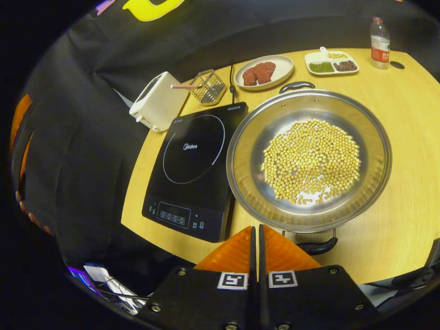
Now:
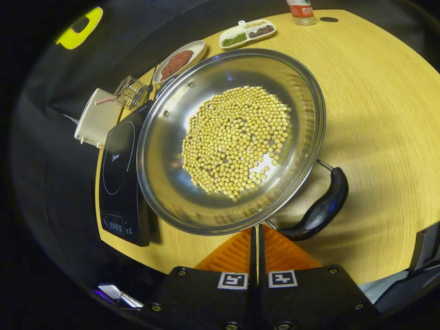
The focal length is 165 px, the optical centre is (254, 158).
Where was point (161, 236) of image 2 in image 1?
[234, 233]
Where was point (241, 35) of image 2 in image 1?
[326, 64]
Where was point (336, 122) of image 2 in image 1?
[400, 159]
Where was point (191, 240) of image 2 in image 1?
hidden
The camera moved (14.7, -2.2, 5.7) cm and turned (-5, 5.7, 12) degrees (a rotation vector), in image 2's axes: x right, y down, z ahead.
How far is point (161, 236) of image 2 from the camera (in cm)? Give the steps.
Match in image 1: (234, 233)
Lens distortion: too large to triangulate
Estimated depth ≈ 25.7 cm
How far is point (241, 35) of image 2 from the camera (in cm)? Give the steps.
Match in image 1: (326, 64)
Lens distortion: too large to triangulate
Estimated depth ≈ 34.0 cm
